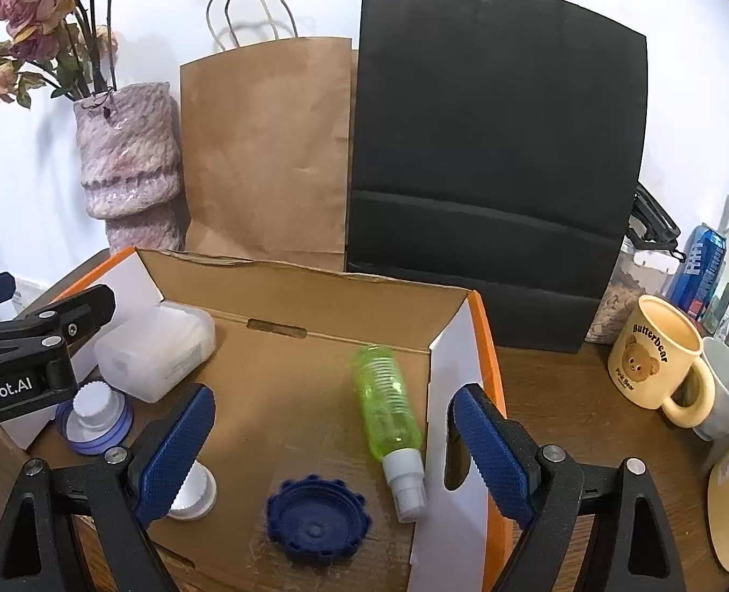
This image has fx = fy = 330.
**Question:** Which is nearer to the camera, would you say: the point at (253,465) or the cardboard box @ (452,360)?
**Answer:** point at (253,465)

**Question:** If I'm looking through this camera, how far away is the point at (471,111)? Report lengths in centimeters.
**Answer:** 20.8

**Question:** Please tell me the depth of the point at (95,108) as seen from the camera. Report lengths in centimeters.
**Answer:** 20.4

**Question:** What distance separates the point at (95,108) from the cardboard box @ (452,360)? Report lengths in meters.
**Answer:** 0.400

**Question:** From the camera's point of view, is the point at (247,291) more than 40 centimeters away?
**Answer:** no

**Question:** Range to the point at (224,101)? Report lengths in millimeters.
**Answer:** 270

